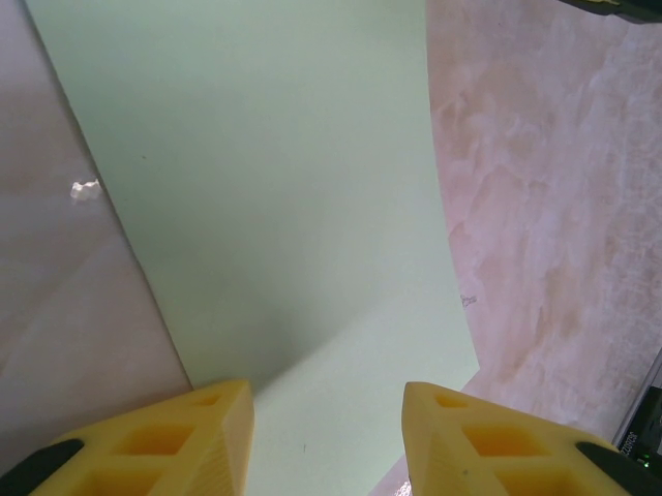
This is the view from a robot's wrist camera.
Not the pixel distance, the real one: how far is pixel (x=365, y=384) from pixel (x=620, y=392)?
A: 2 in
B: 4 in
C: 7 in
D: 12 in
D
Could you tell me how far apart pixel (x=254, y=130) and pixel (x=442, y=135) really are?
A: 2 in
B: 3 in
B
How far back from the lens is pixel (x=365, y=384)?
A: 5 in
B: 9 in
A
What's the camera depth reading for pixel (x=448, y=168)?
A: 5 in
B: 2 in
A
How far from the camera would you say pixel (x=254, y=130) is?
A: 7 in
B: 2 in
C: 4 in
C
